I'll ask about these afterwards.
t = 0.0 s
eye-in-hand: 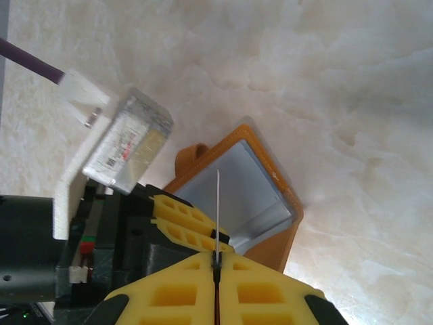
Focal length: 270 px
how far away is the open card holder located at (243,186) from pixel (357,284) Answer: 0.097 m
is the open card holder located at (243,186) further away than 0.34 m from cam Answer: no
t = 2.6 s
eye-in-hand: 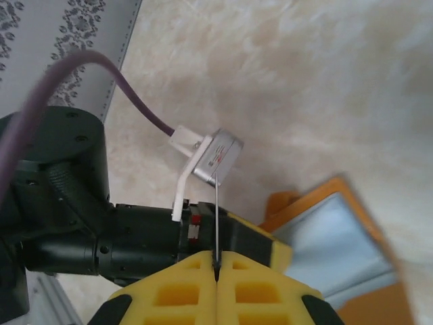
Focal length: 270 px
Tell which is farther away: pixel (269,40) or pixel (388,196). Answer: pixel (269,40)
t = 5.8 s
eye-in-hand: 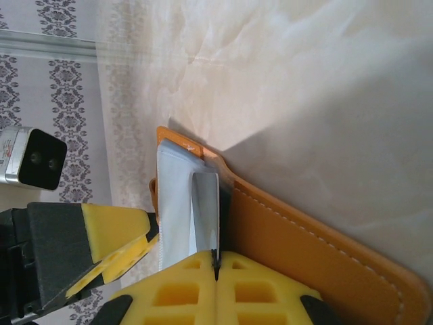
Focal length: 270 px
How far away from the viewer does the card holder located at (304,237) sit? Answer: 0.072 m
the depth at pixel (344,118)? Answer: 0.063 m
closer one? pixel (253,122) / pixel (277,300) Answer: pixel (277,300)
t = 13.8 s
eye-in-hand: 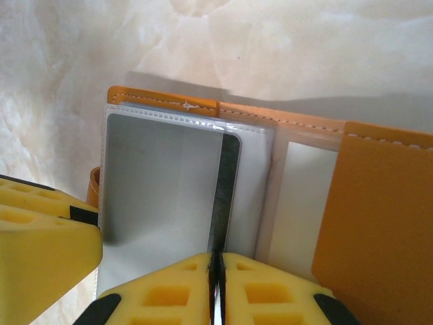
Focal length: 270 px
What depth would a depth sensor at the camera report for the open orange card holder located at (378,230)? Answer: 0.062 m
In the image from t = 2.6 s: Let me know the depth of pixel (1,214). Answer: 0.146 m
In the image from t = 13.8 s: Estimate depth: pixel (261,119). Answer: 0.085 m
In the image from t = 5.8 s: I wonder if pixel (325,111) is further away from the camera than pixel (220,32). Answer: no
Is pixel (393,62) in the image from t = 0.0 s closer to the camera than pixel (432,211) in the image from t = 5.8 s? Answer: no
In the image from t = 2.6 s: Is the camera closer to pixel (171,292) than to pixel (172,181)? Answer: yes
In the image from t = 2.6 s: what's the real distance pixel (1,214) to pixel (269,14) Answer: 0.326 m
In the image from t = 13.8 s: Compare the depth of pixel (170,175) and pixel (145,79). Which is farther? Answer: pixel (145,79)
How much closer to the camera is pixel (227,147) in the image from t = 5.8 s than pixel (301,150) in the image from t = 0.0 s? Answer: 0.071 m
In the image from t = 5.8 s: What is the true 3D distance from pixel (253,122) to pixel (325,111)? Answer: 0.032 m
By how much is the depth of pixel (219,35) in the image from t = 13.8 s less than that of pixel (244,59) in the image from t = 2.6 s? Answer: 0.237 m
